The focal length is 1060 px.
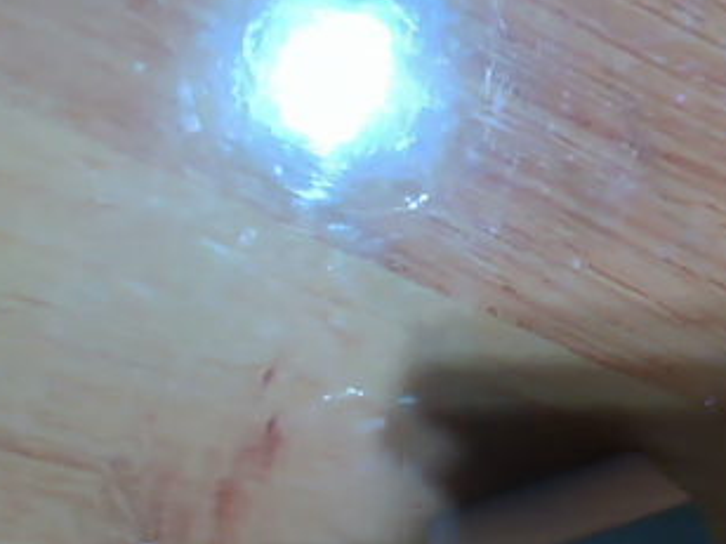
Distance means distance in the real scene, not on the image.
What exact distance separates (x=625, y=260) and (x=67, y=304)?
123 mm

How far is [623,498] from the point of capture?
0.189 metres

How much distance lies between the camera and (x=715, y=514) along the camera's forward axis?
0.772ft

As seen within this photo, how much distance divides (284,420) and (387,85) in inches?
3.03

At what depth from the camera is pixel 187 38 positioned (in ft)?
0.770

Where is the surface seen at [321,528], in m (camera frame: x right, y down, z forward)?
(-0.009, 0.058, 0.237)

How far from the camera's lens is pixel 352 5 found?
0.766 feet

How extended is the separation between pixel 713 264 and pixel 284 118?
99 mm

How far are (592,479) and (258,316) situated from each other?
0.080 meters

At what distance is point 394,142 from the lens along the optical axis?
0.234m

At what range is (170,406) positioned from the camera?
9.34 inches

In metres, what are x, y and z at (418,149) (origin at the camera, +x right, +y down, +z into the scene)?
(0.012, -0.027, 0.234)

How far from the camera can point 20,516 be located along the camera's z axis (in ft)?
0.784

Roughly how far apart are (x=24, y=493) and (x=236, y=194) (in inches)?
3.22

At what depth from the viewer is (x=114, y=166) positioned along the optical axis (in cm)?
23.6

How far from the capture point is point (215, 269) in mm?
236

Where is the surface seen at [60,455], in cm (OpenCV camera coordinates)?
(-6.7, 4.1, 23.8)

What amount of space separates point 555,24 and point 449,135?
0.107 feet
